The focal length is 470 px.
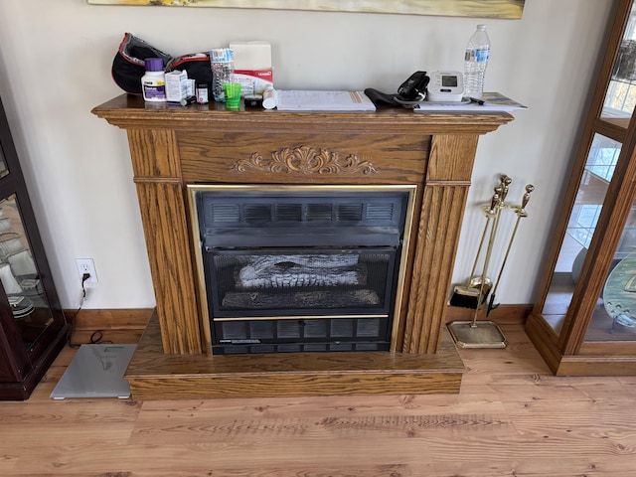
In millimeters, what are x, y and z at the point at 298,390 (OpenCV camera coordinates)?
(-70, 550, 1707)

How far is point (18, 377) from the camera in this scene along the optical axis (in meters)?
1.64

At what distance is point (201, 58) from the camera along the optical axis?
142cm

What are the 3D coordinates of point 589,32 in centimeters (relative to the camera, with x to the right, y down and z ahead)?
(92, -70, 159)

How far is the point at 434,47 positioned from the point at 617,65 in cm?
61

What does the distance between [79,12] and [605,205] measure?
183cm

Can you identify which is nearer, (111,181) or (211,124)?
(211,124)

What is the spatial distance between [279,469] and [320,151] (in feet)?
3.24

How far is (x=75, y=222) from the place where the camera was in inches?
71.1

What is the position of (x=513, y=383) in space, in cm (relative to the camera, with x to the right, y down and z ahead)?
(75, 55, 180)

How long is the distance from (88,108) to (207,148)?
53cm

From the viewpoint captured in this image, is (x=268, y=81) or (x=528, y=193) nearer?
(x=268, y=81)

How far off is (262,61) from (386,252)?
734 millimetres

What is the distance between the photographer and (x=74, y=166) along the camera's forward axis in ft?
5.58

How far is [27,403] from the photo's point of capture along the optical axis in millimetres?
1654

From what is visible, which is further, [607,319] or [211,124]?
[607,319]

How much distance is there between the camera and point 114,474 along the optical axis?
1431mm

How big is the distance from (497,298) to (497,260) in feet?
0.66

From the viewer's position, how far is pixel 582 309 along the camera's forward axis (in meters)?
1.71

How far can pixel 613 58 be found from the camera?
1.55 m

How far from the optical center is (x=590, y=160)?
5.56 ft
